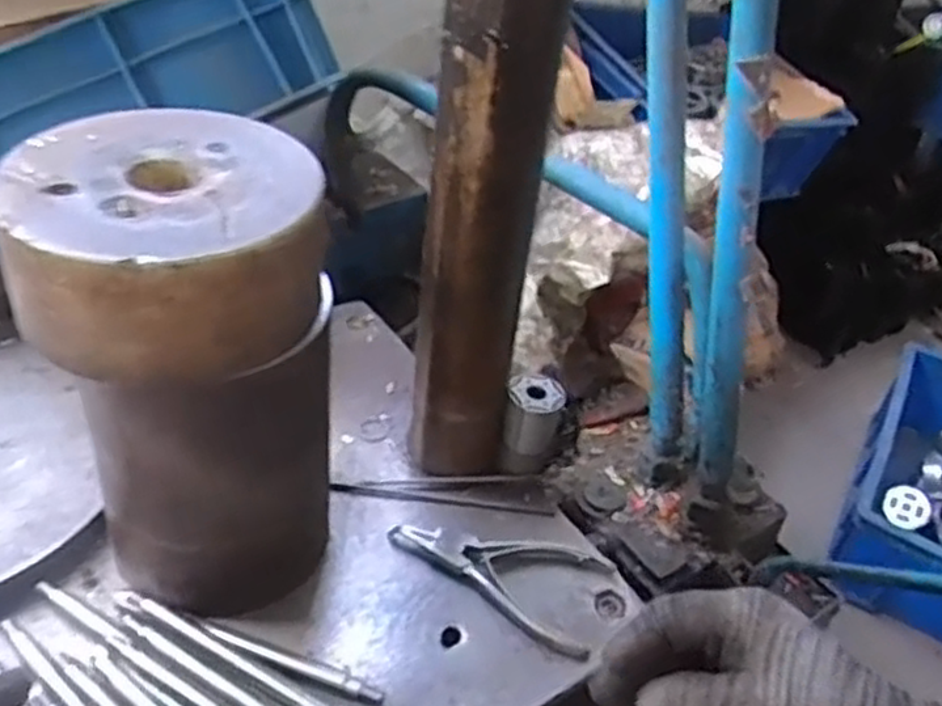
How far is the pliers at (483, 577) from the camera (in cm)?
55.9
